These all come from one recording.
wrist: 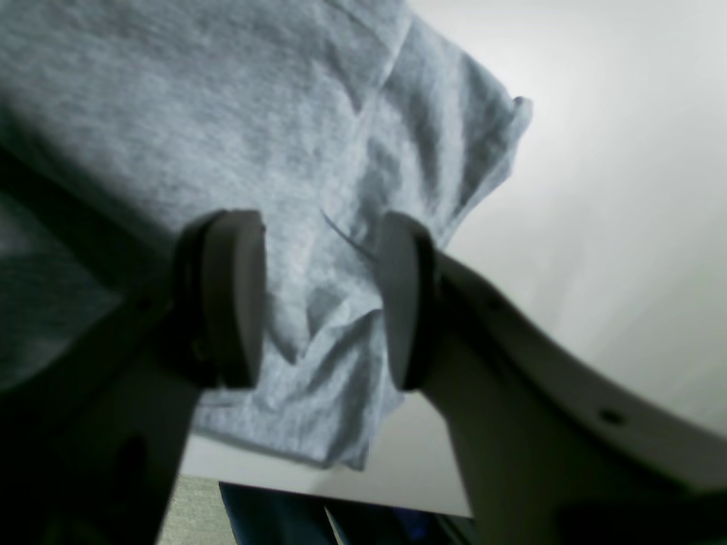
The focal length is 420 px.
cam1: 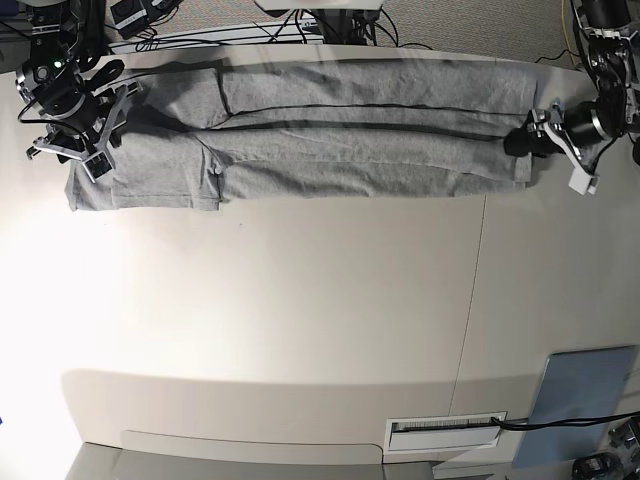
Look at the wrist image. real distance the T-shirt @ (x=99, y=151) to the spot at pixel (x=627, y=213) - 0.336 m
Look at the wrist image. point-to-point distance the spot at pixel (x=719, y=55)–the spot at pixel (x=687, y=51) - 0.039 m
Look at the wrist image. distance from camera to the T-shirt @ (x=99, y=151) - 0.139 m
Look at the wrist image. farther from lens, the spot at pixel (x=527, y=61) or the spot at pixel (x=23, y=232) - the spot at pixel (x=527, y=61)
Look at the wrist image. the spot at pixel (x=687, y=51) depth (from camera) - 0.307 m
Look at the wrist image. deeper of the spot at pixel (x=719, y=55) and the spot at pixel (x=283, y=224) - the spot at pixel (x=719, y=55)
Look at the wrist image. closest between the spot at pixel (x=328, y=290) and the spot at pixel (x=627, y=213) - the spot at pixel (x=328, y=290)
